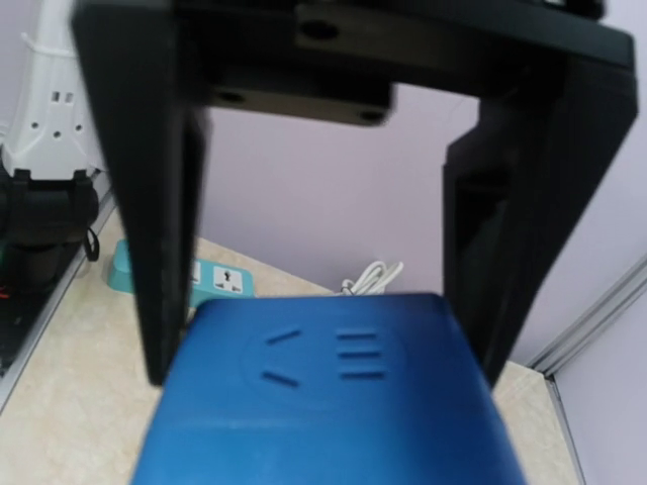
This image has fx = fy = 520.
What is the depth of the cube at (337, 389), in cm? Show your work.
Physical size ≈ 5.4 cm
Opposite edges: (165, 389), (488, 389)
Size in the image = 488 - 165 = 323 px
Distance = focal length × physical size / size in the image = 520 × 5.4 / 323 = 8.7 cm
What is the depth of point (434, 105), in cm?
58.4
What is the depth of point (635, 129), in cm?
59.2
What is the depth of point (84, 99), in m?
0.358
